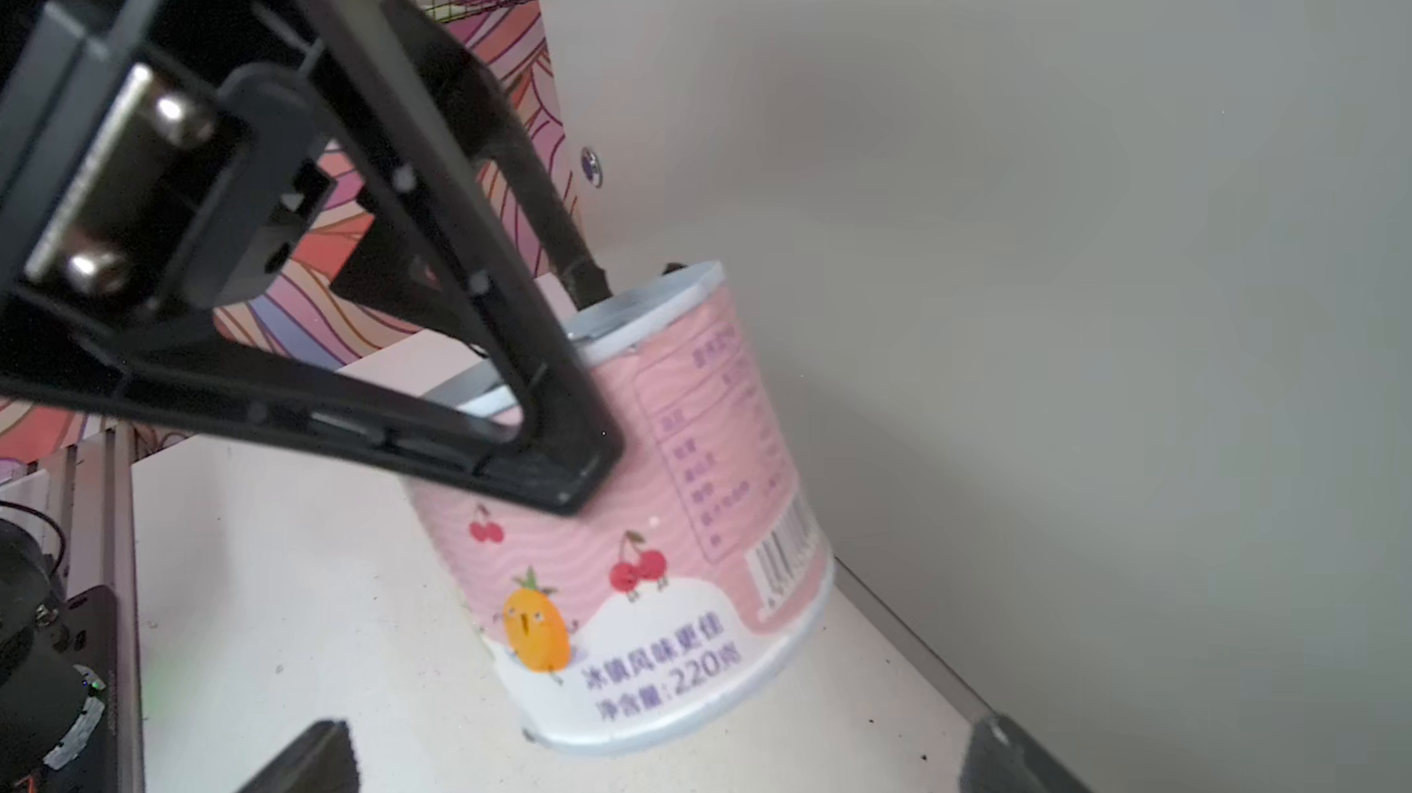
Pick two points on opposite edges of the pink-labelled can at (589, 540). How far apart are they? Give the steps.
Actual size: about 6.3 cm
Opposite edges: (463, 595), (789, 454)
Size in pixels = sqrt((789 - 463)^2 + (595 - 454)^2) = 355 px
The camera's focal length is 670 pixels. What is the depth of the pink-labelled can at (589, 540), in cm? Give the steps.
Distance = focal length * actual size / size in pixels = 670 * 6.3 / 355 = 11.9 cm
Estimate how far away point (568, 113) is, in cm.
48.0
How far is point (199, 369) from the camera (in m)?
0.089
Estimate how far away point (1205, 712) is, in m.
0.214
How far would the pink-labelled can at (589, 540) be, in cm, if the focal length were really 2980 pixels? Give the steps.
Distance = focal length * actual size / size in pixels = 2980 * 6.3 / 355 = 52.9 cm
